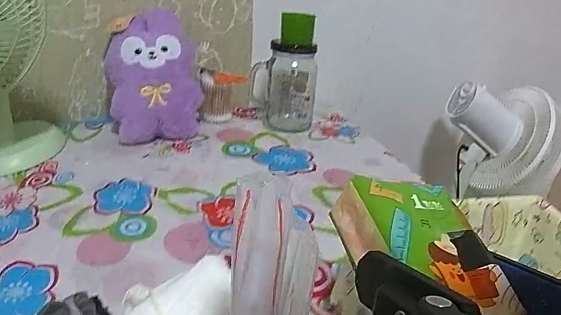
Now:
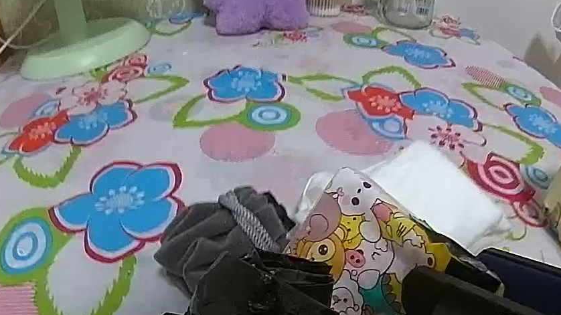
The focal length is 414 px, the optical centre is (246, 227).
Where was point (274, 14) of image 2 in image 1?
[165, 126]
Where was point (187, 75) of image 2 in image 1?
[84, 186]
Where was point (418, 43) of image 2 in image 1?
[290, 147]
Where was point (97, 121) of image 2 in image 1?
[10, 224]
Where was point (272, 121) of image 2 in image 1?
[134, 232]
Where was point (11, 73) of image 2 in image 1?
out of view
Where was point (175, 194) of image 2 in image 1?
[52, 290]
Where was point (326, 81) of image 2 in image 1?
[188, 195]
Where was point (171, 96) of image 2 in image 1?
[67, 206]
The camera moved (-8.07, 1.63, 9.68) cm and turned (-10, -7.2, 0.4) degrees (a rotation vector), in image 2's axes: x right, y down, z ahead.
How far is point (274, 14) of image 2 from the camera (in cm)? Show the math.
In image 1: (165, 126)
Lens distortion: too large to triangulate
Depth ≈ 45.5 cm
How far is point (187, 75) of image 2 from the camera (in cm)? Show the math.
In image 1: (84, 186)
Lens distortion: too large to triangulate
Depth ≈ 38.2 cm
